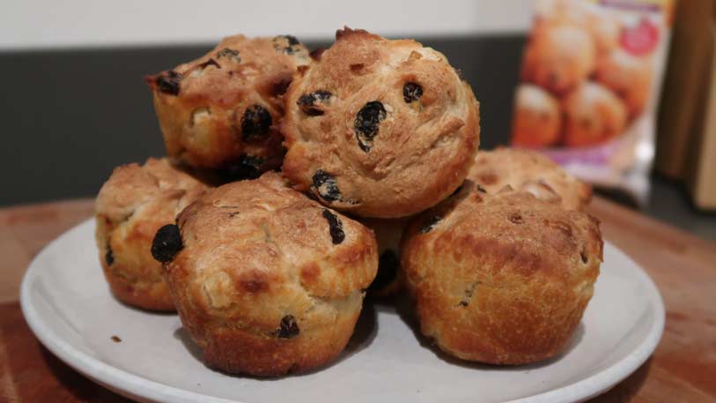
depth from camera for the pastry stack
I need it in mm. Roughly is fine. 383
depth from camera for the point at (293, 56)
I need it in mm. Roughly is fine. 422
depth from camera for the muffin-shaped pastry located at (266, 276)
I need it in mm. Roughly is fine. 357
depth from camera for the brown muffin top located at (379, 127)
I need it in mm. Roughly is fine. 371
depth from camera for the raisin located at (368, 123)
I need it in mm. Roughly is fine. 372
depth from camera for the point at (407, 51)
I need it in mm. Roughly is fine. 387
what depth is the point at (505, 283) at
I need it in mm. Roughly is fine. 373
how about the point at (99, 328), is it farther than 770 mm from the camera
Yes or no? No
